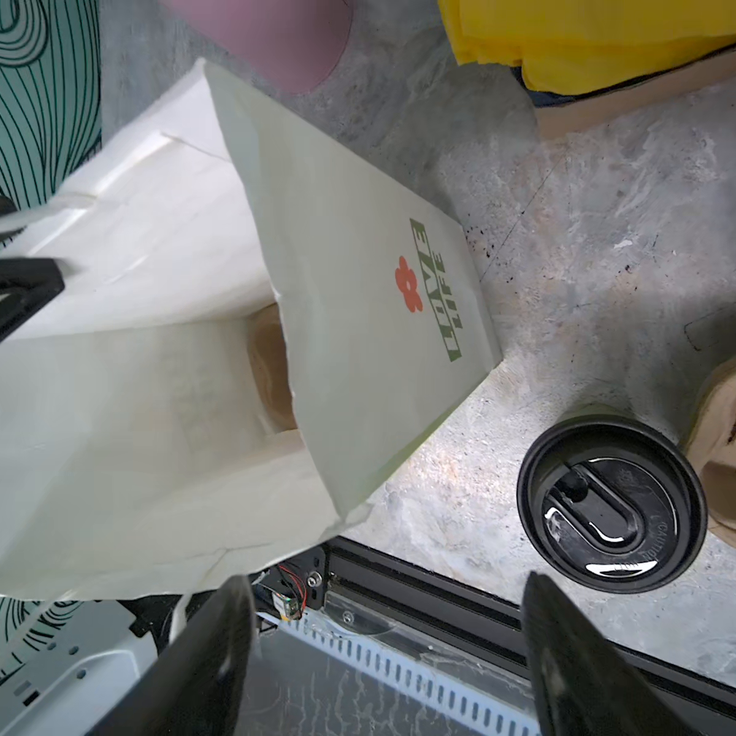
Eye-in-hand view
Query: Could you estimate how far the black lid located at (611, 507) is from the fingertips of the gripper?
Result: About 158 mm.
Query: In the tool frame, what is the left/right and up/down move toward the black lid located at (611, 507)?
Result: 113 mm right, 64 mm down.
